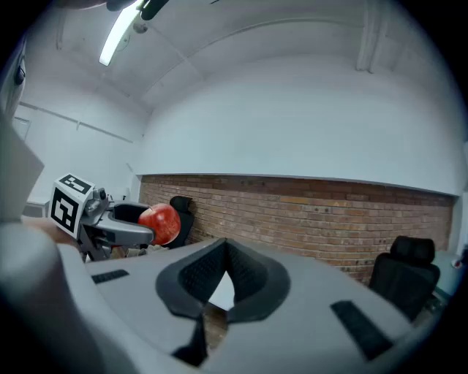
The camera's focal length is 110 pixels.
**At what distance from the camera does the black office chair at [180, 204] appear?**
Roughly 1096 mm.

